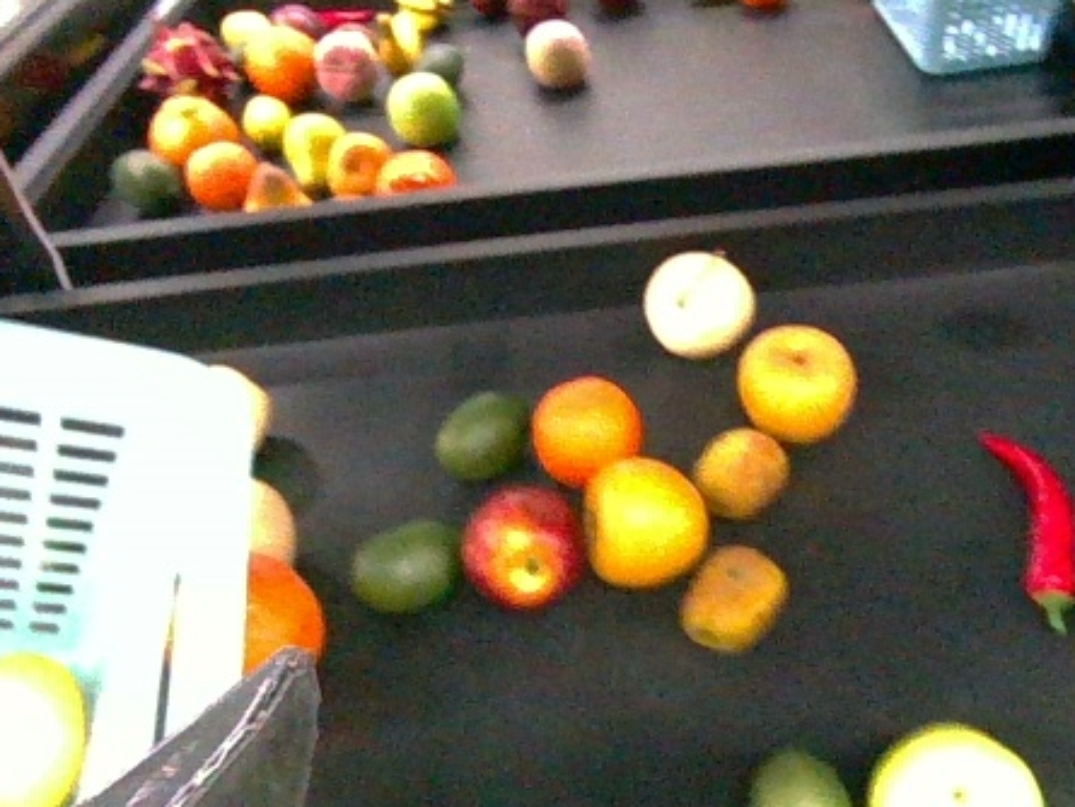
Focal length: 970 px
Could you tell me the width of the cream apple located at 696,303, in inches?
about 3.6 in

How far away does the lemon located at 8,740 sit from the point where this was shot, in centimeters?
about 41.9 cm

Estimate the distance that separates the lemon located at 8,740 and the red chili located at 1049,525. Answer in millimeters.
about 590 mm

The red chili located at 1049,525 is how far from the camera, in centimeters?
about 62.3 cm

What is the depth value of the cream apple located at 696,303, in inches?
about 30.8 in

